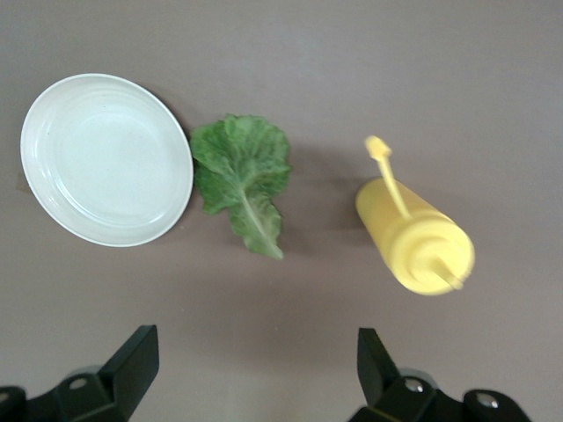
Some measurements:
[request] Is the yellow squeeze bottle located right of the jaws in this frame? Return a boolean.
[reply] true
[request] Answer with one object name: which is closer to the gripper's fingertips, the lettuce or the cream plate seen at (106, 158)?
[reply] lettuce
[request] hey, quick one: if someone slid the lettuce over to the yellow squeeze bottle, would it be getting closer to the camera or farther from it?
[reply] closer
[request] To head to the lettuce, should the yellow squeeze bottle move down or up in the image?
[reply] up
